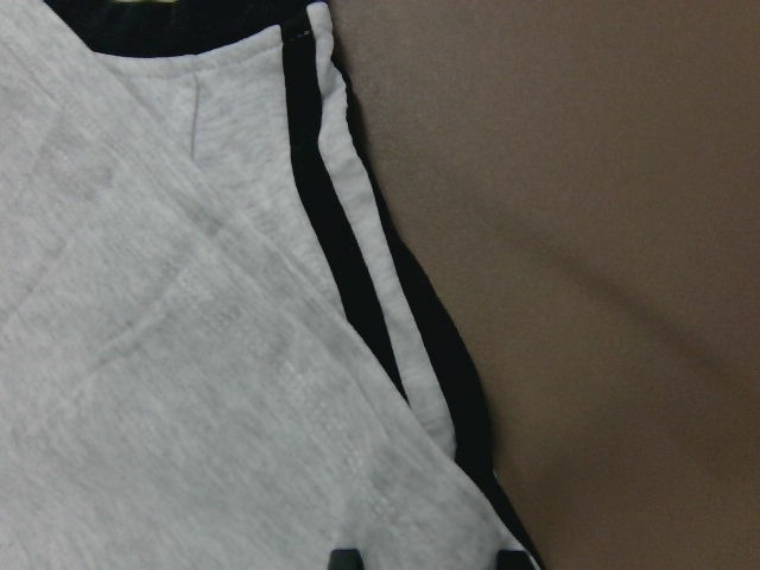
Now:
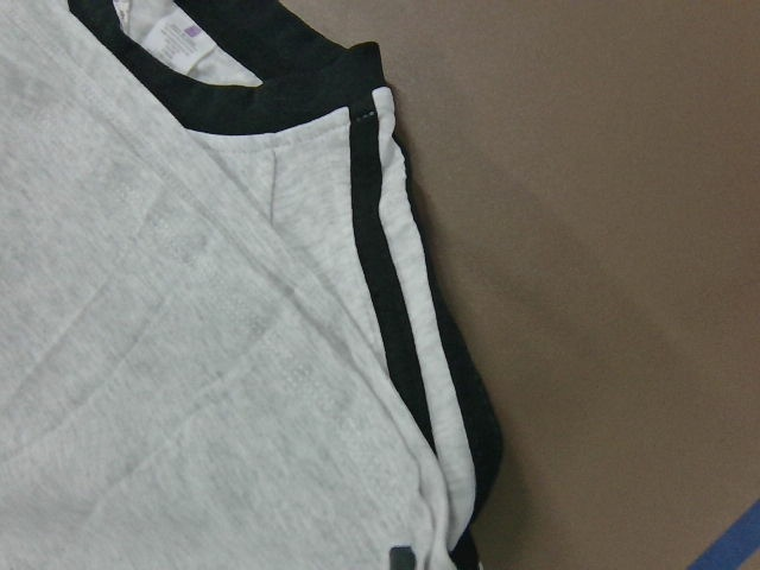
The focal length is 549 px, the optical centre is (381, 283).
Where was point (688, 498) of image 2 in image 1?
out of view
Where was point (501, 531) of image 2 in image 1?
out of view
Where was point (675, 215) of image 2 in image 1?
out of view
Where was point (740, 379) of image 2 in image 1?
out of view
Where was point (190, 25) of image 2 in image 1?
out of view
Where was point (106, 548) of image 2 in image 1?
out of view
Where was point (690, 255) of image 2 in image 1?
out of view
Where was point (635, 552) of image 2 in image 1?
out of view
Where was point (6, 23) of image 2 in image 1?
out of view
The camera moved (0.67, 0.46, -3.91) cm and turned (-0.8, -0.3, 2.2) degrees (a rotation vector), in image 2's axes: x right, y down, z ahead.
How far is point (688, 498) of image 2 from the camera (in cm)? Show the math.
In image 1: out of view, so can't triangulate
Estimated depth: about 18.0 cm
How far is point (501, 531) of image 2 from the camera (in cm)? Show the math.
In image 1: out of view, so can't triangulate
Estimated depth: about 18.8 cm
